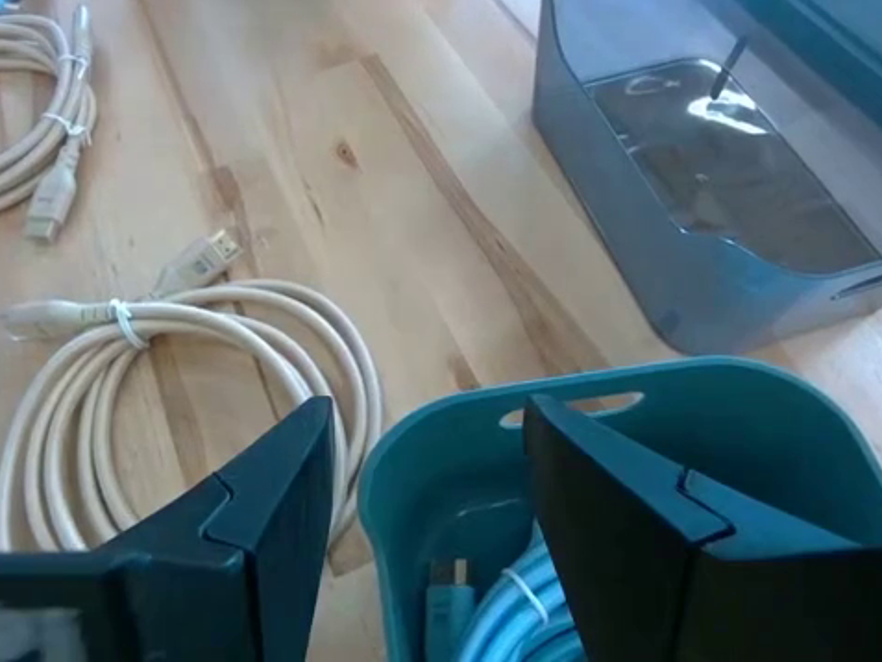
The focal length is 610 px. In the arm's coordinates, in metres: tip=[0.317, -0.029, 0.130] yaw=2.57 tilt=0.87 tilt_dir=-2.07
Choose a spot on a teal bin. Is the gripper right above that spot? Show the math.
Teal bin: pixel (722, 422)
Spot straight below the gripper: (443, 552)
Gap right in the picture: about 0.096 m
Gap up in the picture: about 0.036 m
Picture right, in the arm's axes = (cos(yaw), sin(yaw)) = (cos(2.57), sin(2.57)) = (-0.841, 0.541)
Picture up, in the arm's axes = (-sin(yaw), cos(yaw)) = (-0.541, -0.841)
Move = gap right * picture right + gap up * picture up = 0.096 * (-0.841, 0.541) + 0.036 * (-0.541, -0.841) = (-0.100, 0.022) m
Goal = tip + move = (0.317, -0.029) + (-0.100, 0.022) = (0.217, -0.007) m
Distance to move = sqrt((-0.100)^2 + 0.022^2) = 0.102 m
Lined up (within 0.02 m)? 0.102 >= 0.02, so no
